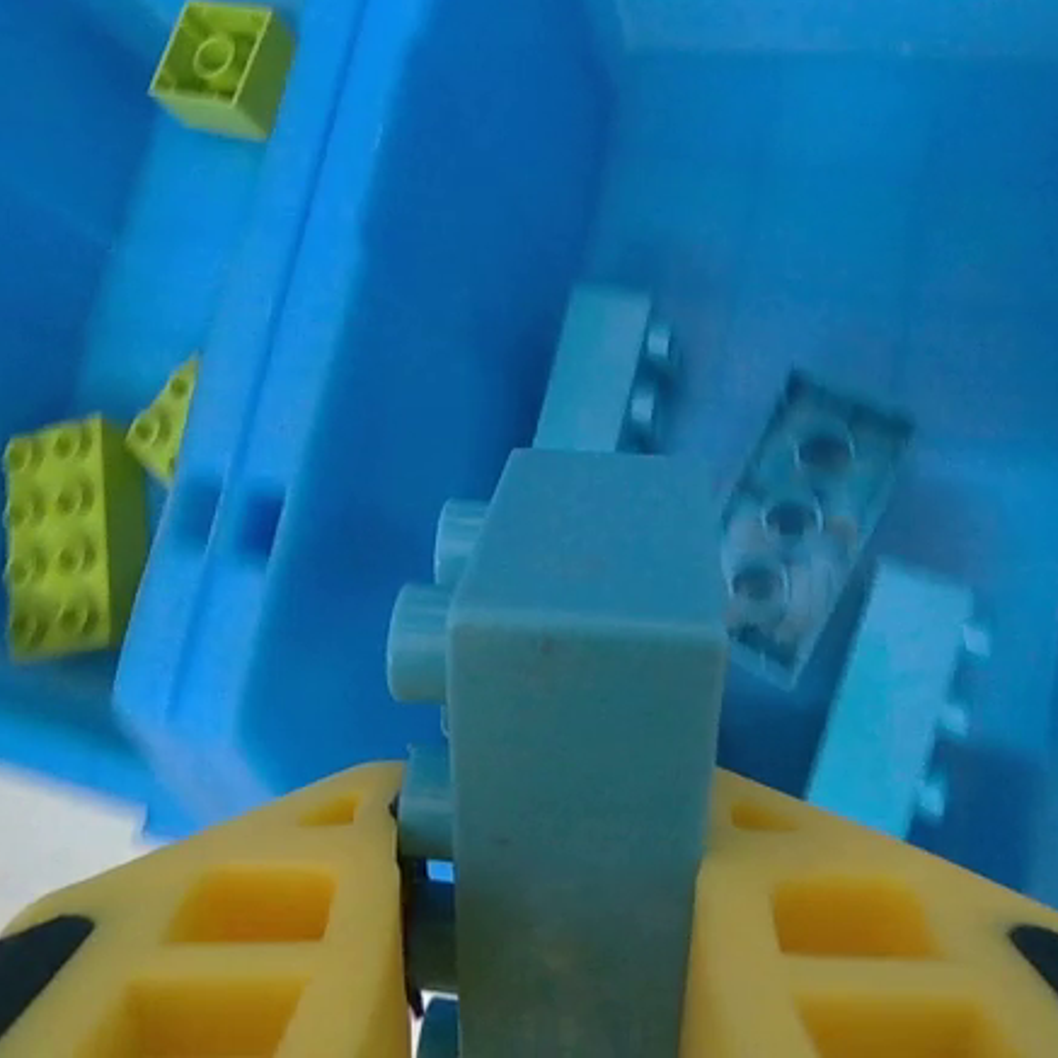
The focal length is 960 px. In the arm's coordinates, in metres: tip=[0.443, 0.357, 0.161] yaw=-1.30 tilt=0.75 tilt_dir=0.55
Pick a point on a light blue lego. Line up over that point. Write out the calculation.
Light blue lego: at (572, 652)
Where the gripper would land: (546, 817)
Gap right in the image ≈ 0.010 m
Gap up in the image ≈ 0.014 m
Image right, in the arm's axes = (cos(yaw), sin(yaw)) = (cos(-1.30), sin(-1.30)) = (0.267, -0.964)
Image up, in the arm's axes = (-sin(yaw), cos(yaw)) = (0.964, 0.267)
Move = gap right × image right + gap up × image up = 0.010 × (0.267, -0.964) + 0.014 × (0.964, 0.267) = (0.016, -0.006) m
Target = tip + move = (0.443, 0.357) + (0.016, -0.006) = (0.459, 0.351) m
Length of the move = √(0.016² + (-0.006)²) = 0.017 m
Lined up before moving (within 0.02 m)? 0.017 < 0.02, so yes
